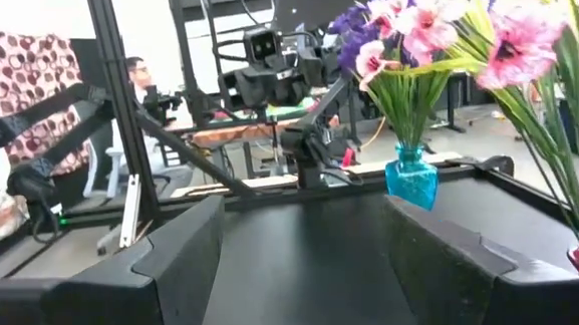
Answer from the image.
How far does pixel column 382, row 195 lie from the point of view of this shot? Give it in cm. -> That's 68.9 centimetres.
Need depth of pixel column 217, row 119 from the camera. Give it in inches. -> The camera is 78.4 inches from pixel column 217, row 119.
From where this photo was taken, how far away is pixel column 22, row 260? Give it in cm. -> Close to 59.6 centimetres.
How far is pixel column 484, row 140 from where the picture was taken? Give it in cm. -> Roughly 346.1 centimetres from the viewpoint.
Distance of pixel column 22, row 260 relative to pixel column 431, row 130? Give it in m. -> 4.253 metres or so.
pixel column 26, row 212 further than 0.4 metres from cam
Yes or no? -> Yes
